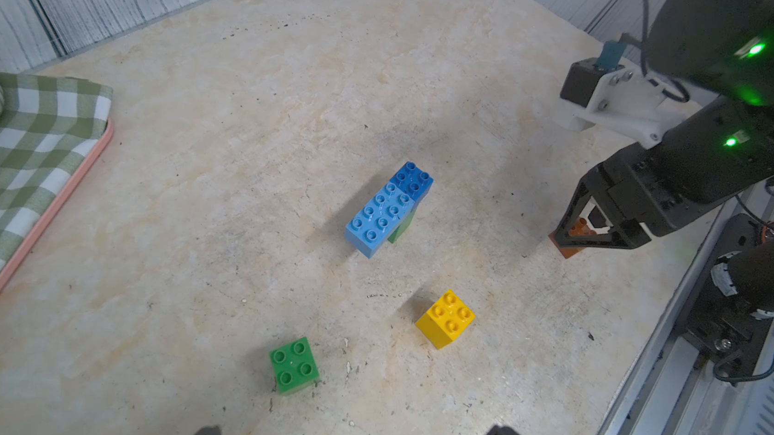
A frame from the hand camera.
The real width of the green brick at pixel (291, 358) is roughly 1.2 in.
End to end, the yellow brick at pixel (445, 320) spans about 1.7 in.
The camera is separated from the yellow brick at pixel (445, 320) by 10.3 in.
